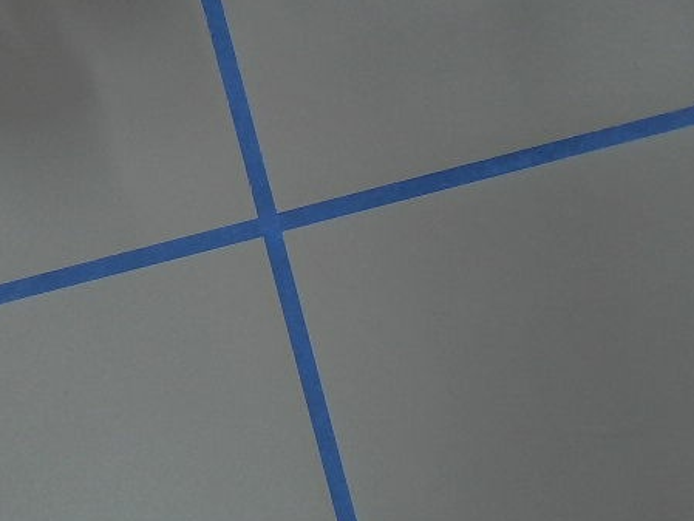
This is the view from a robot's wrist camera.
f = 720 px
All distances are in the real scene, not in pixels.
### Distance of the spot at pixel (81, 364) relative to the spot at pixel (234, 6)?
Close to 0.201 m.

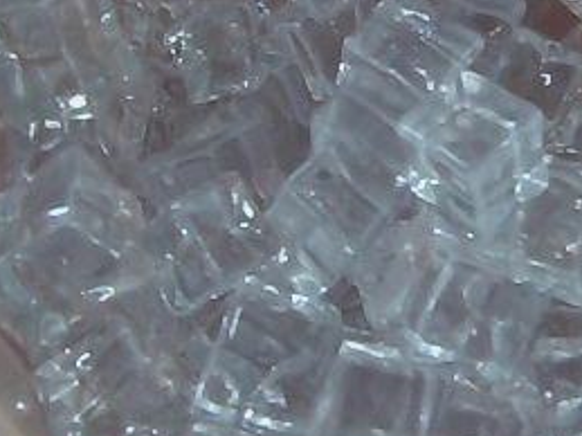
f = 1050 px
### Distance of the spot at pixel (329, 300) relative to the spot at pixel (578, 430)?
Close to 0.054 m.

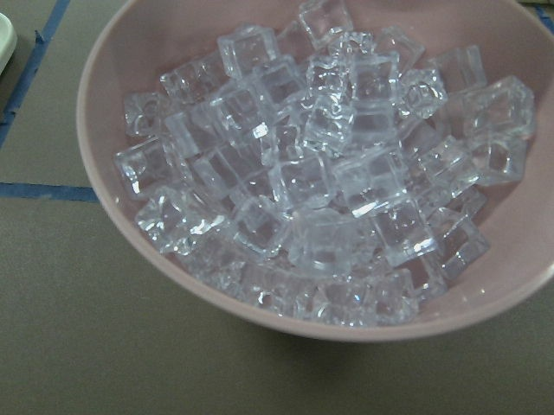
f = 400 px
### Distance of the spot at pixel (41, 212) relative to the spot at pixel (396, 67)?
Close to 0.216 m.

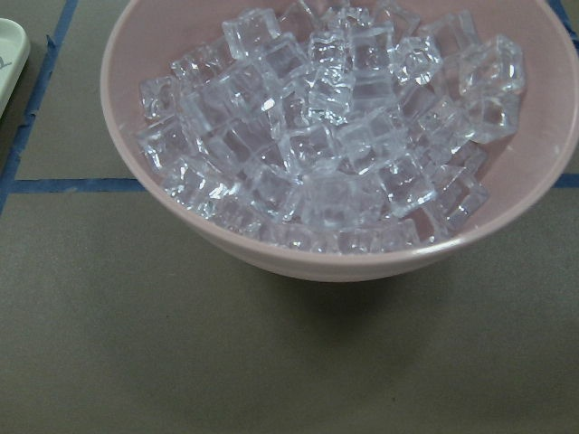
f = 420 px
### Distance of the spot at pixel (96, 210) relative to the spot at pixel (72, 370)?
Close to 0.094 m.

